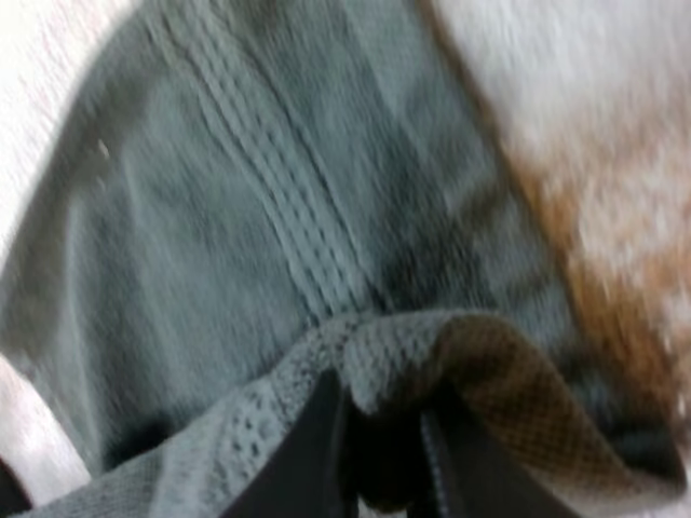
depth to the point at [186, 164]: 0.167 m.
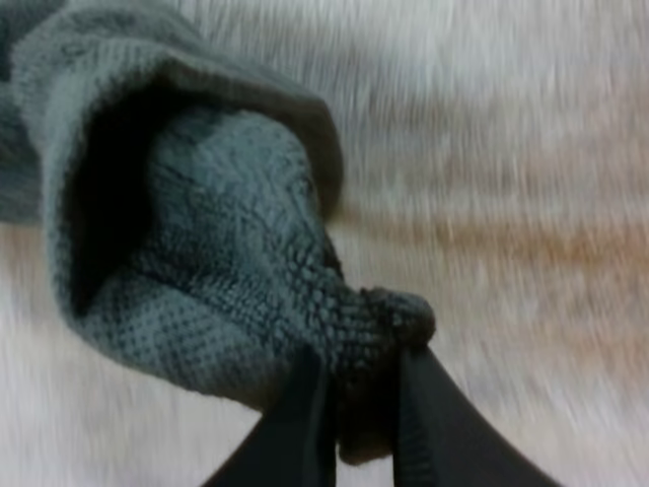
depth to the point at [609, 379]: 0.216 m.
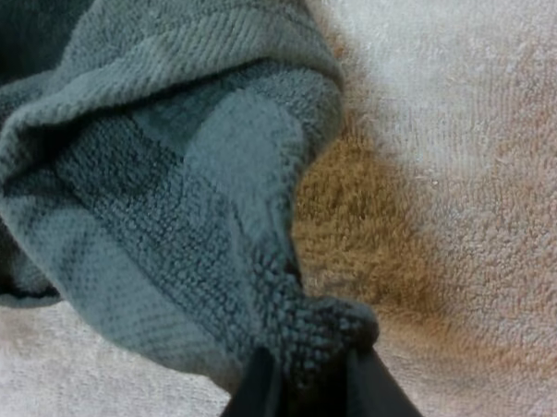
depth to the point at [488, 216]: 0.230 m.
